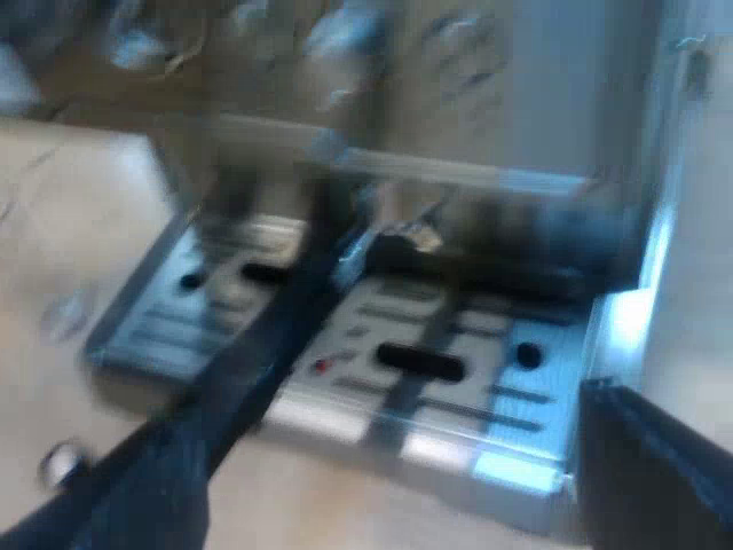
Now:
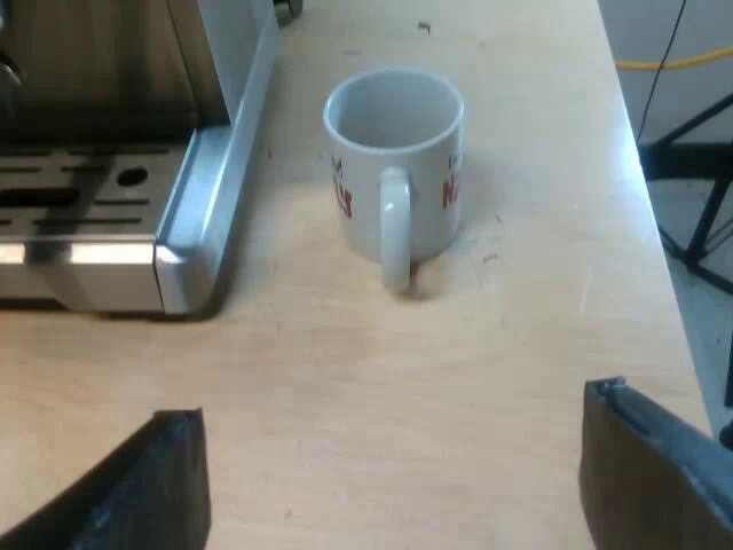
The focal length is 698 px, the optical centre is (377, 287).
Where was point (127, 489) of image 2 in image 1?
on the gripper
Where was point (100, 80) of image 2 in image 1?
[504, 228]
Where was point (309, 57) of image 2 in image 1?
[717, 167]
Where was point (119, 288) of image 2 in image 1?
[506, 501]
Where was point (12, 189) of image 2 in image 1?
[394, 343]
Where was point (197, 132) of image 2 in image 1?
[601, 300]
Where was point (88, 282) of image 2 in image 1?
[473, 486]
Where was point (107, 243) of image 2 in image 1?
[505, 454]
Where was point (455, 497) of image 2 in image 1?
out of view
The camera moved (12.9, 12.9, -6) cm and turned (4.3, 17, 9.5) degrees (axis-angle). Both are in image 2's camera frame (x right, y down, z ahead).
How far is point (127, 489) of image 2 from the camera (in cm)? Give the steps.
Same point in image 1: it moves with the camera, so can't triangulate
Estimated depth ≈ 8.3 cm
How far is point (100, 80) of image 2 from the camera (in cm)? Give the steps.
Same point in image 1: (504, 228)
Lens distortion: small
Without the rotation = (504, 228) rotated by (-4.3, -17, -9.5) degrees = (289, 278)
Parallax in y = 278 − 80 = 198 px
Pixels from centre = 278 − 287 = -9 px
Depth = (focal length × move down − pixels from centre × move ahead) / parallax = (698 × 12.9 − (-9) × (-6)) / 198 = (9004.2 − 54) / 198 = 8950.2 / 198 = 45.2 cm
